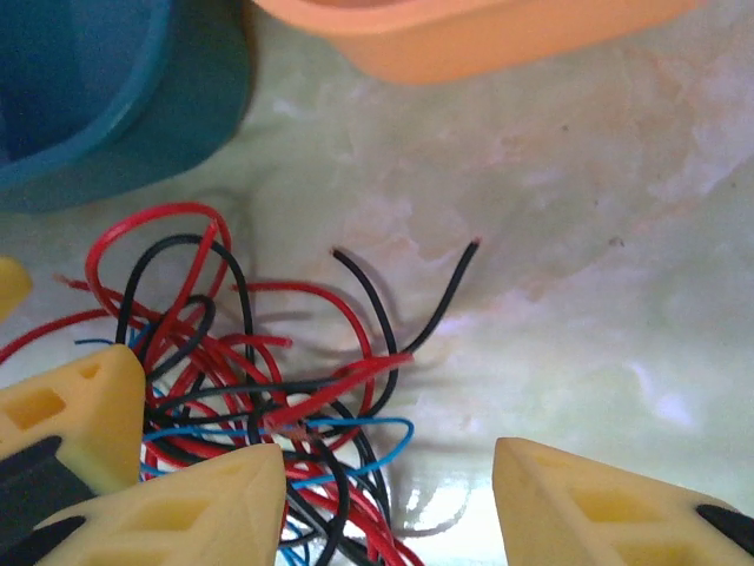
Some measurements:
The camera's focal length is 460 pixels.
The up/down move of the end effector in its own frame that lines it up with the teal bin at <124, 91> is 7 cm up.
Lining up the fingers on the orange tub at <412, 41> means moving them 1 cm to the right and 8 cm up.
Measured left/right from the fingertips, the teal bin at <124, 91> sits 7 cm to the left.
